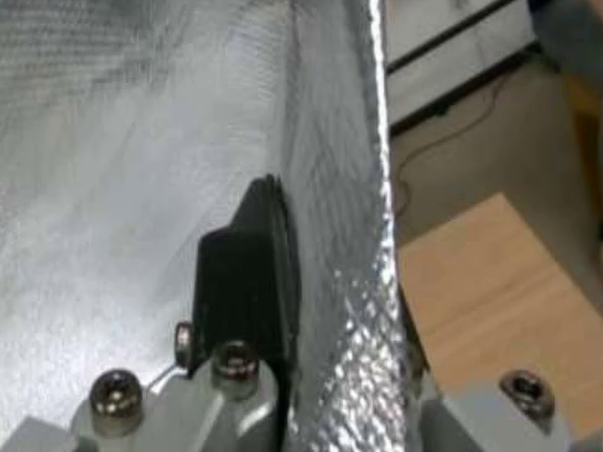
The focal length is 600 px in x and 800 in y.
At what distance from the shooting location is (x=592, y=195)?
1.82 m

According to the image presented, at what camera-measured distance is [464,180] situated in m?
2.33

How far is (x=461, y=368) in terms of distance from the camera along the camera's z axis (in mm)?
547

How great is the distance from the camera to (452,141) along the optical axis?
101.74 inches

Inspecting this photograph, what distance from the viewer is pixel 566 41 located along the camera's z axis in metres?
1.53

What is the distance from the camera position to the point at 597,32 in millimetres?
1423

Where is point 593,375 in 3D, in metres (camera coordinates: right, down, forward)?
(0.216, 0.084, 0.480)

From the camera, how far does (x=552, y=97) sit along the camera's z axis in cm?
249.5

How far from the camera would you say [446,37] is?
267.6 cm

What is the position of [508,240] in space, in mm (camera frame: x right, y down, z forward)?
(211, 11, 651)

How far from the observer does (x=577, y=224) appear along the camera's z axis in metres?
1.88

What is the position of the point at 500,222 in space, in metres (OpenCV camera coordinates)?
(0.213, -0.004, 0.682)
